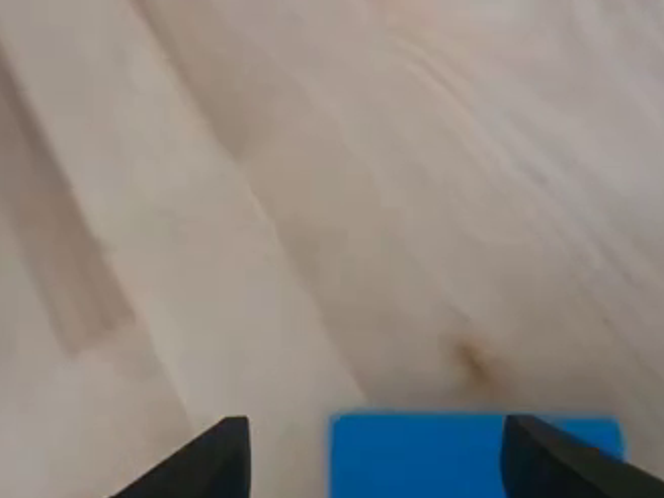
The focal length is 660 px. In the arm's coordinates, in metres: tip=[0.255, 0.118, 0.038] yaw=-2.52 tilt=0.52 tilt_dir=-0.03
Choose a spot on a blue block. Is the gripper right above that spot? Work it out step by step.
Blue block: at (418, 494)
Spot straight below the gripper: (423, 410)
Offset right in the picture ≈ -0.001 m
Offset up in the picture ≈ -0.018 m
Picture right, in the arm's axes = (cos(yaw), sin(yaw)) = (cos(-2.52), sin(-2.52)) = (-0.813, -0.582)
Picture up, in the arm's axes = (-sin(yaw), cos(yaw)) = (0.582, -0.813)
Move = offset right × picture right + offset up × picture up = -0.001 × (-0.813, -0.582) + (-0.018) × (0.582, -0.813) = (-0.010, 0.015) m
New position = tip + move = (0.255, 0.118) + (-0.010, 0.015) = (0.245, 0.133) m
Distance to move = √((-0.010)² + 0.015²) = 0.018 m
Lined up (within 0.02 m)? 0.018 < 0.02, so yes
